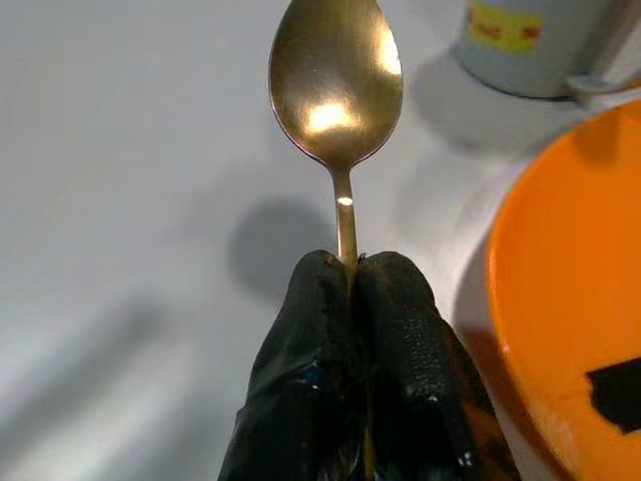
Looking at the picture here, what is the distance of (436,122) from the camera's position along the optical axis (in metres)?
0.185

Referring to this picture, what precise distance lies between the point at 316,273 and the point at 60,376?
4.29 inches

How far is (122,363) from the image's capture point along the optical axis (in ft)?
0.446

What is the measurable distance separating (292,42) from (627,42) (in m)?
0.132

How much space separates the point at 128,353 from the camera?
0.451ft

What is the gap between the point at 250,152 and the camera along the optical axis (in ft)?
0.593

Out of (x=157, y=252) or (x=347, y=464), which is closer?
(x=347, y=464)

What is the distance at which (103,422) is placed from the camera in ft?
0.416

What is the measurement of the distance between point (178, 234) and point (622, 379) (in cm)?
15.8

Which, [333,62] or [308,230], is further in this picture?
[308,230]

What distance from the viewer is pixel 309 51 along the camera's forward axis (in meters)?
0.113

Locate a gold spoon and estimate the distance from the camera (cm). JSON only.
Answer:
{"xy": [337, 84], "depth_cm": 11.4}

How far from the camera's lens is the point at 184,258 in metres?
0.155

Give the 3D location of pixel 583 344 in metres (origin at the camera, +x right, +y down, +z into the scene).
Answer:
(0.083, 0.034, 0.125)

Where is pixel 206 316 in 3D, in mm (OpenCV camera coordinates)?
(-40, 28, 142)

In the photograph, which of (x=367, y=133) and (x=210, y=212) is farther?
(x=210, y=212)

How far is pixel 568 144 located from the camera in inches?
5.84

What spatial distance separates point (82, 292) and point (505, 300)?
149 millimetres
